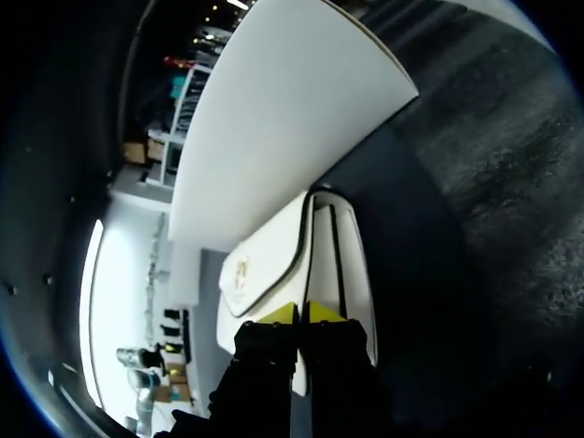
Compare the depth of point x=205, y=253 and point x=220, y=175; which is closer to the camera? It looks like point x=220, y=175 is nearer.
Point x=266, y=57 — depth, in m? 0.104 m, roughly.
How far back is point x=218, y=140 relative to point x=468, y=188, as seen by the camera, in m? By about 0.080 m.
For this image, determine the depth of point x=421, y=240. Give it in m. Around 0.106 m.
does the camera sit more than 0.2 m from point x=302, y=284 no
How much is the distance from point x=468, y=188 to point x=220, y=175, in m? Best guess: 0.219 m.
